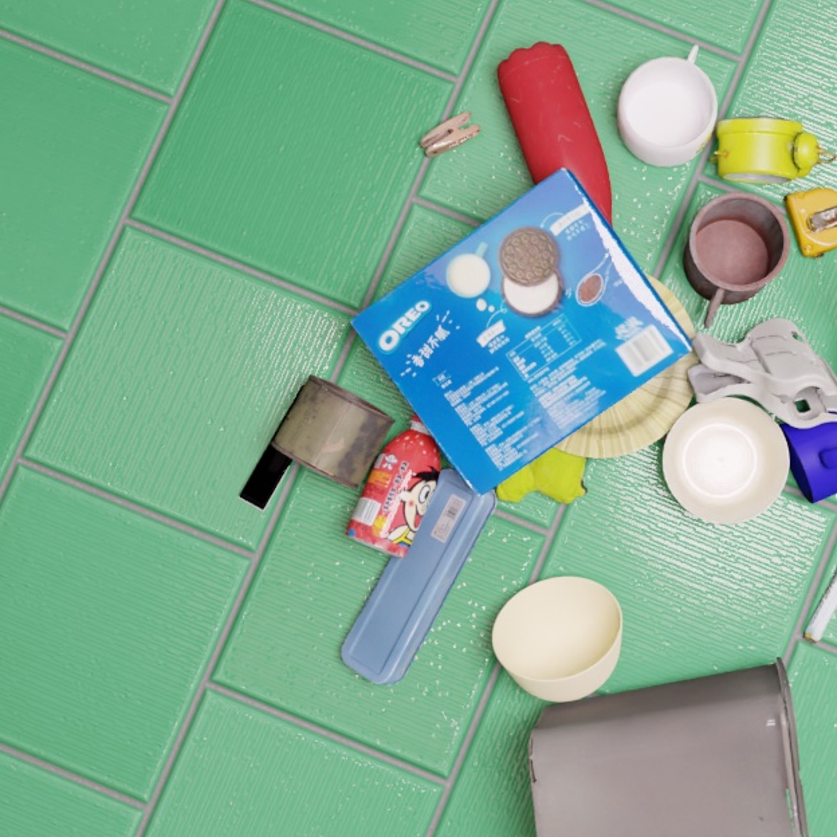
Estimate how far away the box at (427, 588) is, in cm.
115.9
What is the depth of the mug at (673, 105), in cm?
117.4
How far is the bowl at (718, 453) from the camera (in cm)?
114.7
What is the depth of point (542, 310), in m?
1.065
